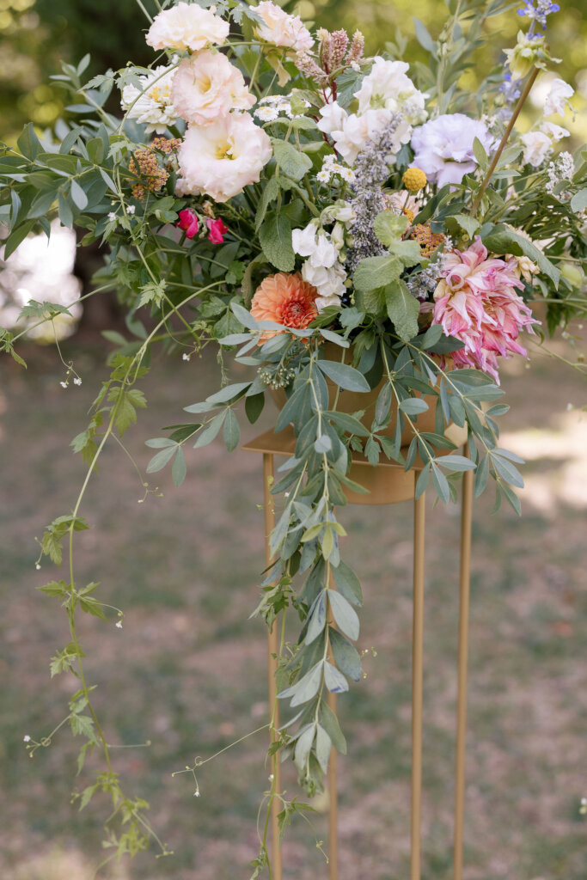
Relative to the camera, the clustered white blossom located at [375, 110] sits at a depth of 107.5 cm.
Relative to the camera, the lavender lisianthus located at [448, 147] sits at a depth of 112.5 cm.
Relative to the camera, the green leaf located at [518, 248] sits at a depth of 112.4 cm.
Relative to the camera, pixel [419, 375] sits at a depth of 113.3 cm.
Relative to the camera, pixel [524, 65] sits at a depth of 103.3 cm.
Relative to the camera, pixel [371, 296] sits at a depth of 106.2 cm.
